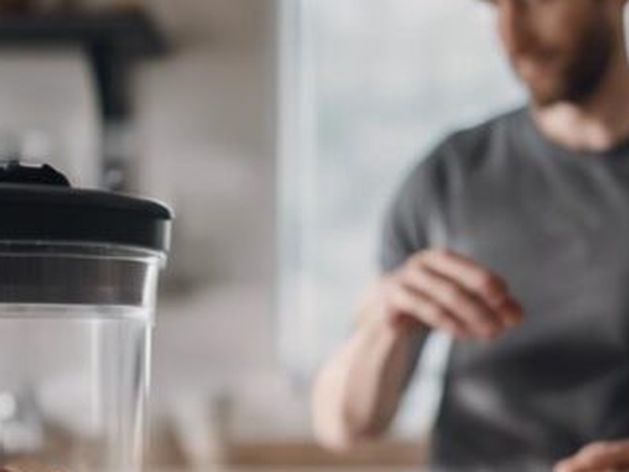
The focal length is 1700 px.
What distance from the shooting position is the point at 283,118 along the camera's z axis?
3384mm

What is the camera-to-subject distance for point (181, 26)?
3377mm

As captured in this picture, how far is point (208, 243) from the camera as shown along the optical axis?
334 cm

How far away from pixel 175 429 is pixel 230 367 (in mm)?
162

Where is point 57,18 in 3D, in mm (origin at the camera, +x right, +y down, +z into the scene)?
(-460, -391, 3108)

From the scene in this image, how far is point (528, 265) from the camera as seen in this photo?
188 cm

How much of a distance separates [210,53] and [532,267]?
161 centimetres

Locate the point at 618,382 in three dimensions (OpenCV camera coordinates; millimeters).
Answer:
(328, 159, 1815)

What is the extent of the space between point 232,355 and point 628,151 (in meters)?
1.58

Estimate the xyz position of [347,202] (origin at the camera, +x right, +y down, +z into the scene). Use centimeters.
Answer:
(7, -7, 341)

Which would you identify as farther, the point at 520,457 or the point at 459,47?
the point at 459,47

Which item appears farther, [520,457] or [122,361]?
[520,457]

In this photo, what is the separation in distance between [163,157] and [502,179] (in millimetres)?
1517

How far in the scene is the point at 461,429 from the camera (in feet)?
6.13

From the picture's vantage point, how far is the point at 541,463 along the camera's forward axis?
1.82 m

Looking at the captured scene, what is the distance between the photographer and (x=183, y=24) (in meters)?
3.38

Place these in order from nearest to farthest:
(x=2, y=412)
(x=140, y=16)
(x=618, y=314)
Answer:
(x=2, y=412), (x=618, y=314), (x=140, y=16)

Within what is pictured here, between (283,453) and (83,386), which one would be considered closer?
(83,386)

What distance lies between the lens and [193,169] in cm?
336

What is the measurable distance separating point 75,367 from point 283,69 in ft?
7.89

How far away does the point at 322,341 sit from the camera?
3.39 metres

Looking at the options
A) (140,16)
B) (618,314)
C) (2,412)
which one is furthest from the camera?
(140,16)

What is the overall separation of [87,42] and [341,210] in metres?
0.60
